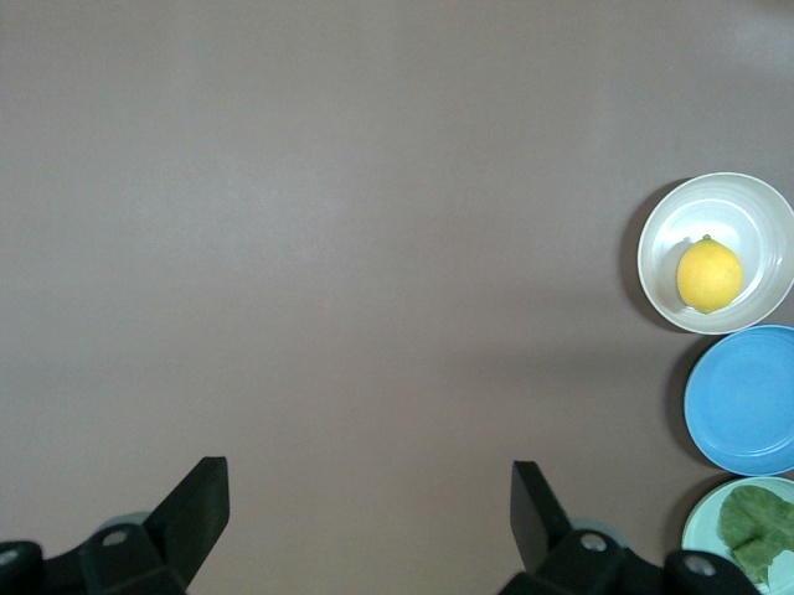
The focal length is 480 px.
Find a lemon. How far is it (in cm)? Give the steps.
Position in the image: (709, 274)
Endpoints: (684, 301), (734, 251)
Size in the image = sqrt((734 - 684)^2 + (301 - 251)^2) = 71 px
Physical size ≈ 7.8 cm
Depth = focal length * physical size / size in the image = 480 * 7.8 / 71 = 52.7 cm
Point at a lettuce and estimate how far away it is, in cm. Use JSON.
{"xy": [754, 521], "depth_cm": 62.4}
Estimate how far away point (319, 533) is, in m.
0.65
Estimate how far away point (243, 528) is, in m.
0.66
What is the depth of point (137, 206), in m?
0.61
